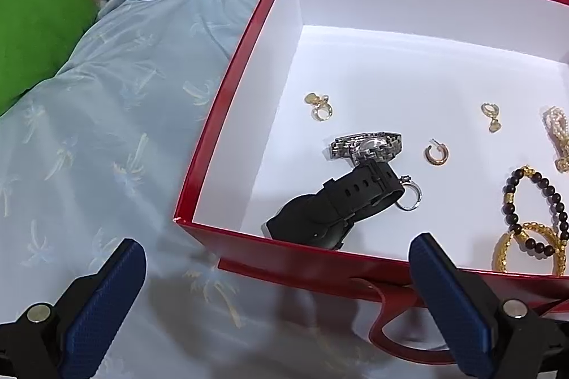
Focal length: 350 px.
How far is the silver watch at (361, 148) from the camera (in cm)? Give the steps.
Real span ≈ 5.6 cm
Opposite edges: (327, 154), (401, 143)
Apparent span = √((401 - 327)² + (154 - 143)²) = 75 px
Distance from the camera = focal length · real span / apparent span = 350 · 5.6 / 75 = 26.1 cm
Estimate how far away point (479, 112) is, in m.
0.255
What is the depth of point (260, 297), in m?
0.208
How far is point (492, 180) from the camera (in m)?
0.223
